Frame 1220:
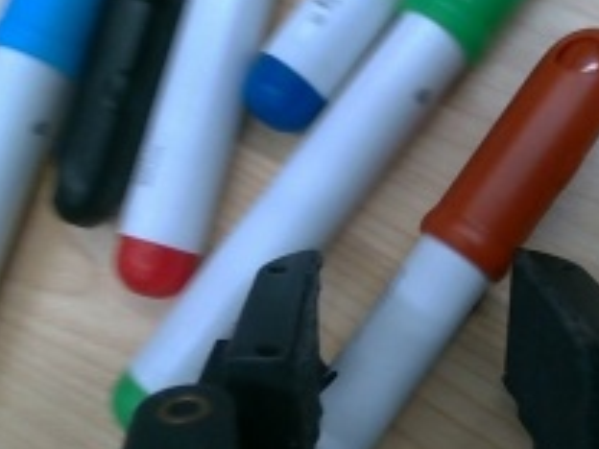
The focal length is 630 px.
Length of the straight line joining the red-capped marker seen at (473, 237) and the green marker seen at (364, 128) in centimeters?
2.7 cm
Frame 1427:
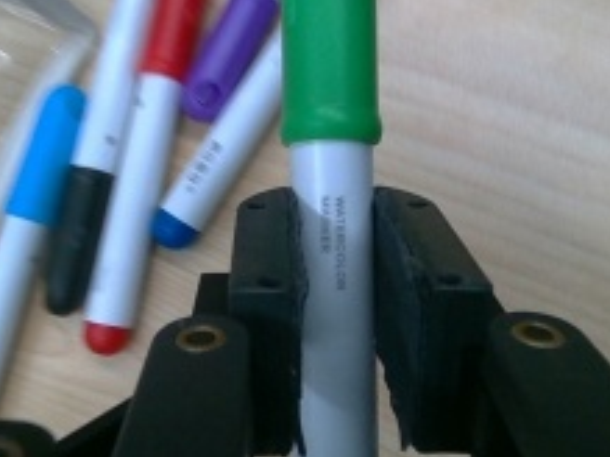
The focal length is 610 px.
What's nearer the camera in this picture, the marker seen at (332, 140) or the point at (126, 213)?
the marker seen at (332, 140)
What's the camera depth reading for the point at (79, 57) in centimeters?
20.8 cm
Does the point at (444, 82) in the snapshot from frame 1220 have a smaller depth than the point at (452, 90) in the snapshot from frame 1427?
yes
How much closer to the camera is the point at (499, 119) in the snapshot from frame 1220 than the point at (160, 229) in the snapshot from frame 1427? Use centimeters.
8.2 cm
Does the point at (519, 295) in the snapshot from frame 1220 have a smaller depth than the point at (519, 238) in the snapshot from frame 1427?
yes
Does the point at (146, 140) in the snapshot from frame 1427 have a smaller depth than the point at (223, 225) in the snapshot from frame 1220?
no
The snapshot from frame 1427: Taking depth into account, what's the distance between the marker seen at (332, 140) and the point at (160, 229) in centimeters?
10.8 cm
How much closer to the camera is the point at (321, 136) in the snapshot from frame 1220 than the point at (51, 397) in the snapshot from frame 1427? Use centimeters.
8.6 cm
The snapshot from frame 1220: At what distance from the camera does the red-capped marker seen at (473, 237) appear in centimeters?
10.3 cm
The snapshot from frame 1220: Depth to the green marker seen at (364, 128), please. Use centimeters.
10.9 cm
